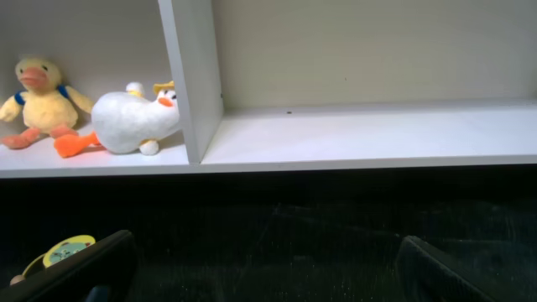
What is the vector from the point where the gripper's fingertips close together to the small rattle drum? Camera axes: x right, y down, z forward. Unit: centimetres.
[-23.1, 7.8, 20.3]
